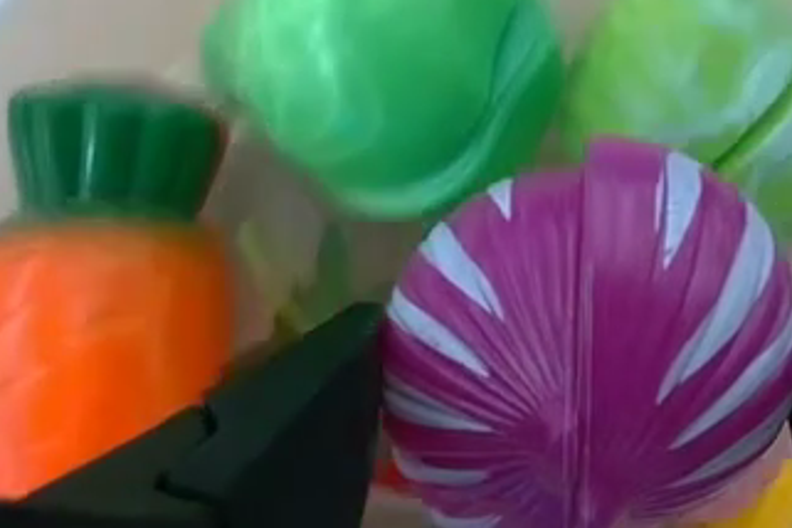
[request] How far is the carrot @ [97, 304] from the end effector fingertips? Reply in plain English.
[reply] Estimated at 6.9 cm.
